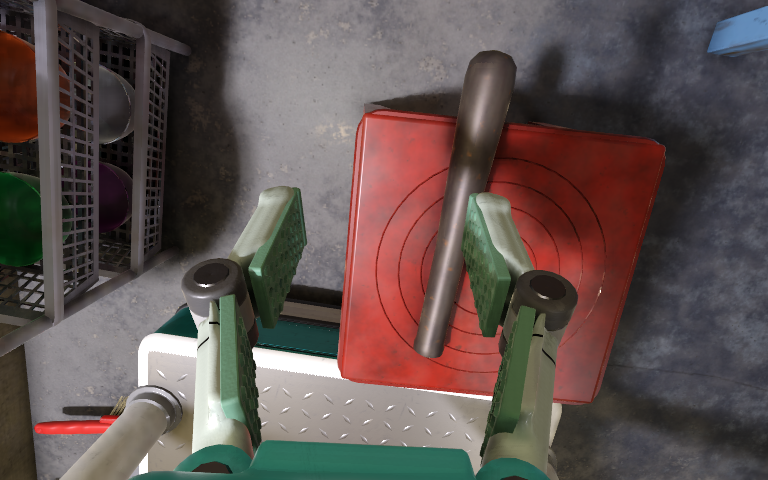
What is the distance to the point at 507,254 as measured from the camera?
11.0 centimetres

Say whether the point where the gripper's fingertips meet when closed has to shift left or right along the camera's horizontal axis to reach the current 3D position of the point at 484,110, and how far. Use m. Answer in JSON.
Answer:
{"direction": "right", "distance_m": 0.072}

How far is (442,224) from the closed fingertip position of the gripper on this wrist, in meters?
0.190

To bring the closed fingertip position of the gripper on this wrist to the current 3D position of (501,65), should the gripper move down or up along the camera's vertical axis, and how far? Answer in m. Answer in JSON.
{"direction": "up", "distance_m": 0.120}

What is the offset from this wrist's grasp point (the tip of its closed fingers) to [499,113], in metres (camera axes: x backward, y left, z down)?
(-0.151, -0.084, -0.090)

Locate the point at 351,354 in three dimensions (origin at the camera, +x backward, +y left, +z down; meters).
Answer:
(-0.378, 0.031, 0.109)

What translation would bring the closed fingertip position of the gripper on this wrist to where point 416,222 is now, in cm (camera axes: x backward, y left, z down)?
(-20.6, -2.8, -1.4)

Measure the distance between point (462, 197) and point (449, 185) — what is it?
14mm

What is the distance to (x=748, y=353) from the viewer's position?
768mm

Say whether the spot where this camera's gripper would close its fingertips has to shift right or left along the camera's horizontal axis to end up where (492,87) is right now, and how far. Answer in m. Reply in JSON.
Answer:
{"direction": "right", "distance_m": 0.076}

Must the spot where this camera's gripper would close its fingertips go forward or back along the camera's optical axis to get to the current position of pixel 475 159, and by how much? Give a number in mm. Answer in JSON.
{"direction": "forward", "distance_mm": 159}

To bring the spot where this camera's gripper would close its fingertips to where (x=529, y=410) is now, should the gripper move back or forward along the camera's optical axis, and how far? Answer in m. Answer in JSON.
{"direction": "back", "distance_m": 0.062}

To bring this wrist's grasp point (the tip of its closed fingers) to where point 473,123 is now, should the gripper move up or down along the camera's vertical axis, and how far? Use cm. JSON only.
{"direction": "up", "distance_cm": 8.4}

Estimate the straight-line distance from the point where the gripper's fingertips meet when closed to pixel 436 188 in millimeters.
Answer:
207

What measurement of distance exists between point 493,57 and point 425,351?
0.238m

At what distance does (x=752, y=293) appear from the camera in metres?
0.735

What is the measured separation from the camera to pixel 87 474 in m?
0.408

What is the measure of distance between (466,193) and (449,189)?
0.014m

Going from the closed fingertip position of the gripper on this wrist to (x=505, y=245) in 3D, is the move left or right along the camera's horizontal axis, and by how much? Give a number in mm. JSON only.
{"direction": "right", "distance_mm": 35}

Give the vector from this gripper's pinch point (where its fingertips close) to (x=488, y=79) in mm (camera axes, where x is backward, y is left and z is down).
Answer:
(-142, -73, -111)
